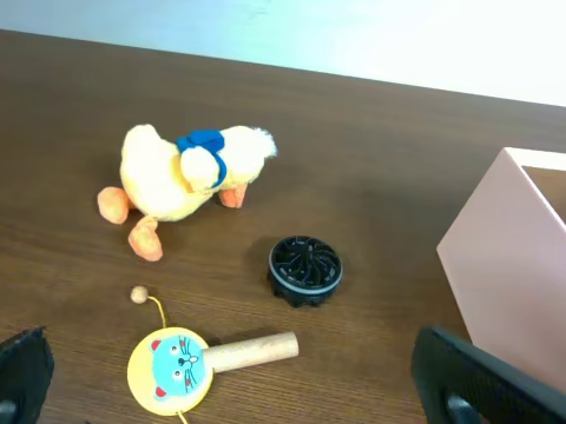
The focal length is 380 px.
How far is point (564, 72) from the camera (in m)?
0.525
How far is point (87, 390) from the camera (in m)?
0.218
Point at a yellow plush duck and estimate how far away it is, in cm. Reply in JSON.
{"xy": [175, 174], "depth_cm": 28.0}
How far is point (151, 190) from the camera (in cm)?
28.0
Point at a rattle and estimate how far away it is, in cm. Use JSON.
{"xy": [175, 363], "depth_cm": 22.1}
